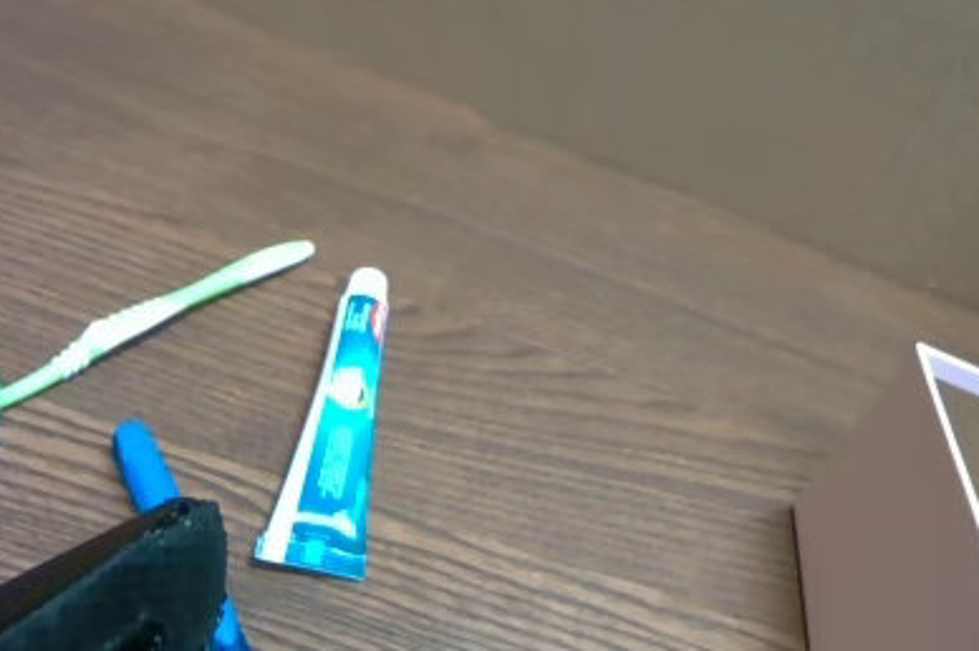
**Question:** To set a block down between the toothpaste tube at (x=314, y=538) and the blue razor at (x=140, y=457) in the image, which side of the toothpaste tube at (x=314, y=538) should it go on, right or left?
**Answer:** left

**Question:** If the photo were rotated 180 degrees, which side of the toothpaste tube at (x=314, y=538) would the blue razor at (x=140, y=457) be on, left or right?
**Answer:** right

